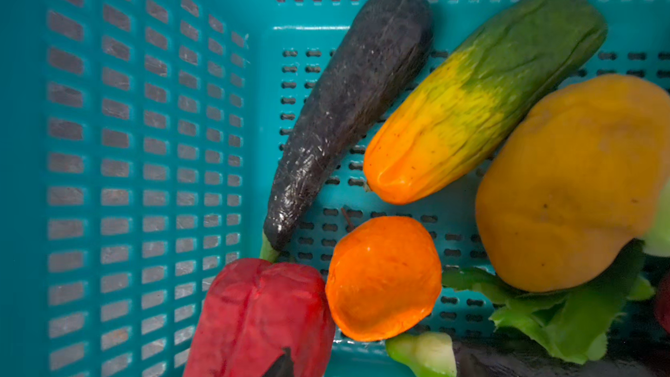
[request] Imagine arms parked at each side of the frame. Which arm, right or left, would need to stretch less to reach the teal basket at (132,193)?
a) right
b) left
[reply] b)
[request] Were the photo reflected across its vertical midline, where would the teal basket at (132,193) end up, right or left?
a) right
b) left
[reply] a)
[request] Sweeping upward from the bottom border of the picture, would the dark eggplant be reached after the red pepper at (253,338)?
a) no
b) yes
[reply] b)
